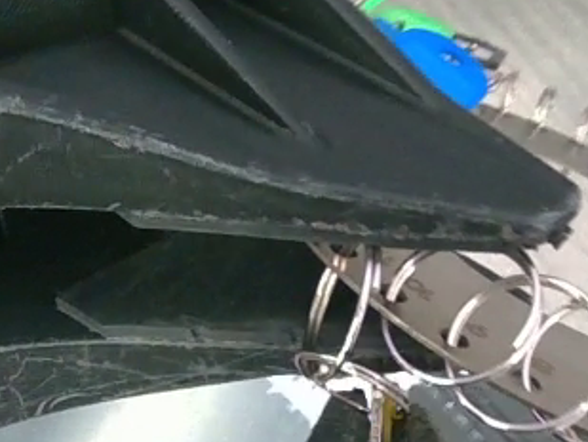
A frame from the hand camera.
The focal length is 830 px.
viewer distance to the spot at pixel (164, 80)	0.12 m
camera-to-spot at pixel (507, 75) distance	0.39 m
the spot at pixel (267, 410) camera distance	0.48 m
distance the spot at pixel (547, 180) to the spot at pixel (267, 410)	0.38 m
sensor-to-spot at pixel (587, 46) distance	0.38 m
